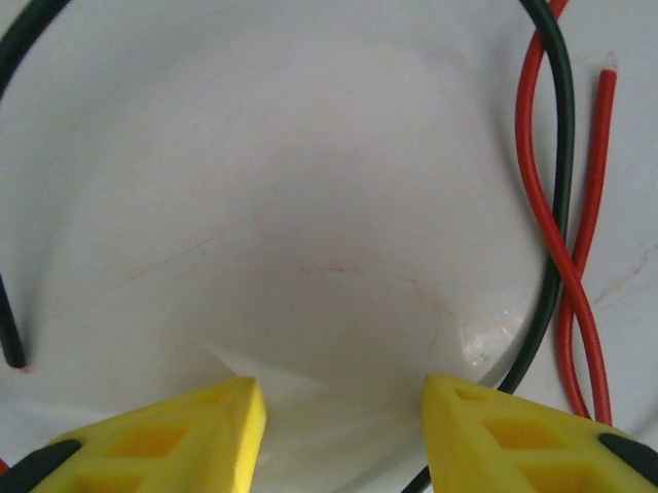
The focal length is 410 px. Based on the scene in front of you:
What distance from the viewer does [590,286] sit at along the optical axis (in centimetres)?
9.4

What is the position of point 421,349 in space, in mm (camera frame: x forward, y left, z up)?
(92, -21, -24)

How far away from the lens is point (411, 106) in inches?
3.36

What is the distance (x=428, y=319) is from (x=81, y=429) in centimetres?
7.0

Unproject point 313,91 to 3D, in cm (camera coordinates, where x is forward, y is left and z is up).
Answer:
(8.4, 0.3, 3.2)

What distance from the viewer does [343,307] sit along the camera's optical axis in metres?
0.090

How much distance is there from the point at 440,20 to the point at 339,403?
0.086 m

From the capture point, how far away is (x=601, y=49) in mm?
87

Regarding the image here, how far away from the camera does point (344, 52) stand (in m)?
0.083

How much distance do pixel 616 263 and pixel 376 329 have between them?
5.8 cm

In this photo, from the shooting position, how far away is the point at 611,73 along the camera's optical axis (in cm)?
8.5

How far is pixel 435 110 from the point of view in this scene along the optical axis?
0.086 metres

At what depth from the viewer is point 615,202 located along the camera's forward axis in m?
0.091

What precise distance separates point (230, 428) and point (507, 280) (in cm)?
6.7
